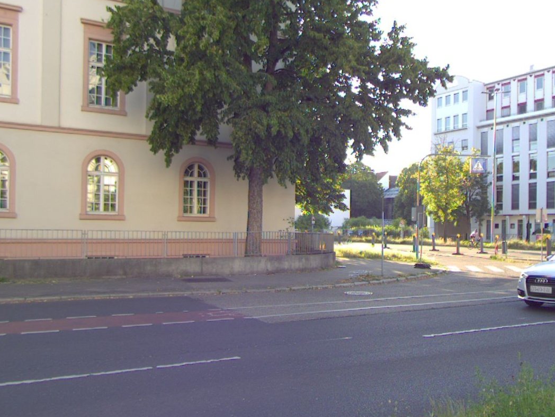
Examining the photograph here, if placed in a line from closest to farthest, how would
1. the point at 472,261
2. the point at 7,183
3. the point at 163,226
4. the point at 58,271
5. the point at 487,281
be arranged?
the point at 58,271
the point at 487,281
the point at 7,183
the point at 163,226
the point at 472,261

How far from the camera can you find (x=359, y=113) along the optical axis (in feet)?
56.5

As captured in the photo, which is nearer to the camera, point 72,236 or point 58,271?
point 58,271

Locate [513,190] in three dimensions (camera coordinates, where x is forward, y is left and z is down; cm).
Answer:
(6775, -3165, -228)

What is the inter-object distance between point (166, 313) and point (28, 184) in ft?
38.1

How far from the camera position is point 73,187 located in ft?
63.3

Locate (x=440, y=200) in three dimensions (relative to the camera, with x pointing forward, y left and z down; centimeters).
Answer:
(5303, -1695, -74)

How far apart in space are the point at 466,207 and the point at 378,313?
65.8 m

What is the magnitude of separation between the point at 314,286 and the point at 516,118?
6045 centimetres

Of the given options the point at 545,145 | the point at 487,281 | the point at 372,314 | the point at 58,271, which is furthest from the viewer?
the point at 545,145

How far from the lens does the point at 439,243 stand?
4738cm

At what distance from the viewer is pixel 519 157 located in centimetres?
6517

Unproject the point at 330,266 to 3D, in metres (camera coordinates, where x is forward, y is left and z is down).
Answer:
(20.41, -2.10, 2.20)

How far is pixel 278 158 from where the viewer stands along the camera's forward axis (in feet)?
55.3

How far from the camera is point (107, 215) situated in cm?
1976

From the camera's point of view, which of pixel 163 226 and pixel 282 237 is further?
pixel 282 237

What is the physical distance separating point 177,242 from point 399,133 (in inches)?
372

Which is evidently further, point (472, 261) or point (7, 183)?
point (472, 261)

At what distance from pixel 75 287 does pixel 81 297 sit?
1.24 metres

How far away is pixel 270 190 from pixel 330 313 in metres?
13.4

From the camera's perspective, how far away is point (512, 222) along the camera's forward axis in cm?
6700

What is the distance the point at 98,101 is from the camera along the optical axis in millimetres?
19975

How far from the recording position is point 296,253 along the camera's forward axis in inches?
757
